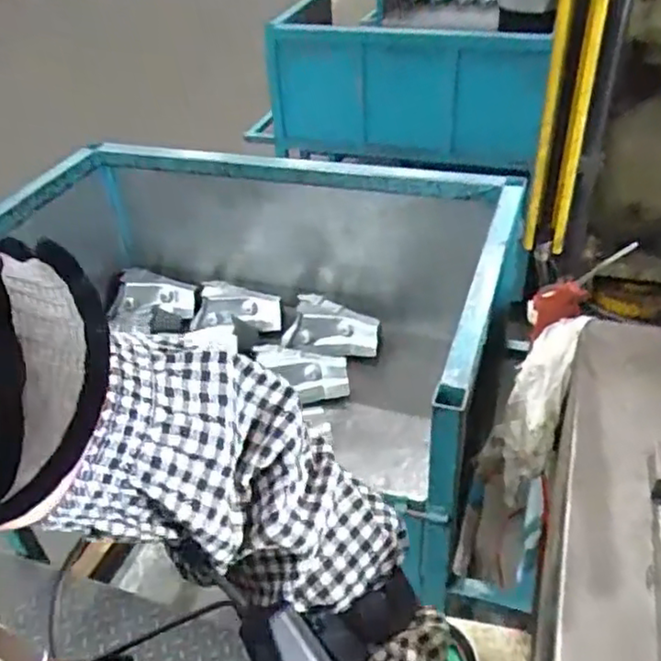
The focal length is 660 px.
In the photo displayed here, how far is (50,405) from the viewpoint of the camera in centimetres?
21.7

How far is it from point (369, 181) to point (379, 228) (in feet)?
0.49

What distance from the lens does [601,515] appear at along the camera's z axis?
25.17 inches

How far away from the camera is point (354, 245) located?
4.943 ft

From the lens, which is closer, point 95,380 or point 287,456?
point 95,380

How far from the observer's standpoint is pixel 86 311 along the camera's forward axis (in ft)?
0.80

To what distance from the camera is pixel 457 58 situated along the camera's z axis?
2.13m

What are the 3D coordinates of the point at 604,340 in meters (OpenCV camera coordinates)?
(0.329, 0.012, 0.793)

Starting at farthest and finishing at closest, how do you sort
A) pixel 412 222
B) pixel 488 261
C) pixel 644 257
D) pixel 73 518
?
1. pixel 644 257
2. pixel 412 222
3. pixel 488 261
4. pixel 73 518

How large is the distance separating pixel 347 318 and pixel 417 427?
28.4 cm

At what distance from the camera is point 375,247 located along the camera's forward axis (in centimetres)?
149.6

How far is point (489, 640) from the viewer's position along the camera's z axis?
1.816 ft

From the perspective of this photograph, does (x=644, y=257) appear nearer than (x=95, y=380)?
No

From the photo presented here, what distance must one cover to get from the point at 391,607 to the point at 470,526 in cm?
160.5

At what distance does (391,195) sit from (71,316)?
3.747 ft

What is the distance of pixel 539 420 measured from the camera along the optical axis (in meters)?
0.86

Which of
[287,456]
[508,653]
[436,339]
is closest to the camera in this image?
[287,456]

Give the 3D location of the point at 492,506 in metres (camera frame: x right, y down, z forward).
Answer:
(0.458, 0.497, 1.865)

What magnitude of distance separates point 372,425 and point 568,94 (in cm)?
76.5

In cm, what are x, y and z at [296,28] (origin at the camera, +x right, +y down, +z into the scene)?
(-11.5, -101.2, 221.4)

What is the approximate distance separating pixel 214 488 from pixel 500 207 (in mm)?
1045

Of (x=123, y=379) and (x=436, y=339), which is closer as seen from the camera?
(x=123, y=379)

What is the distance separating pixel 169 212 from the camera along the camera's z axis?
155.0 cm
